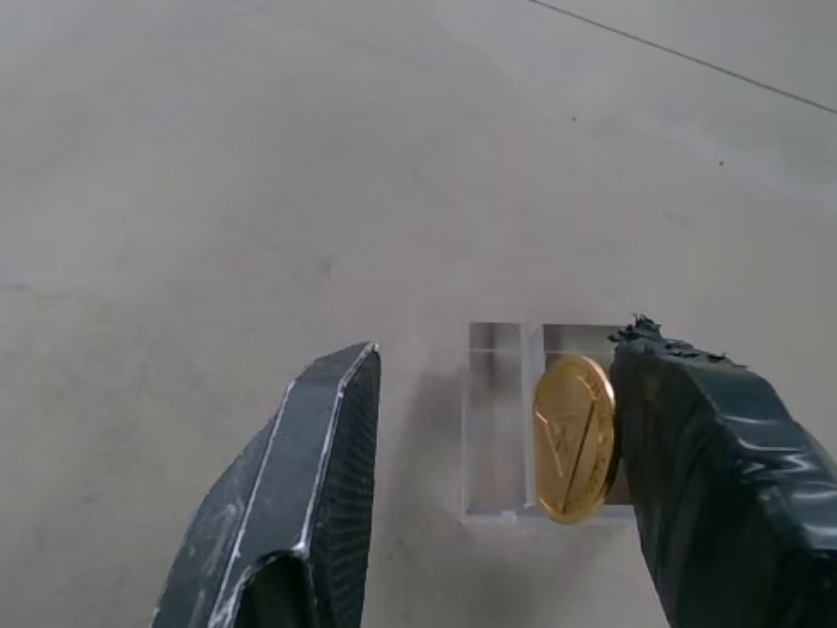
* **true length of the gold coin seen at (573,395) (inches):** 0.9
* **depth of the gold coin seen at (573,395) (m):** 0.097
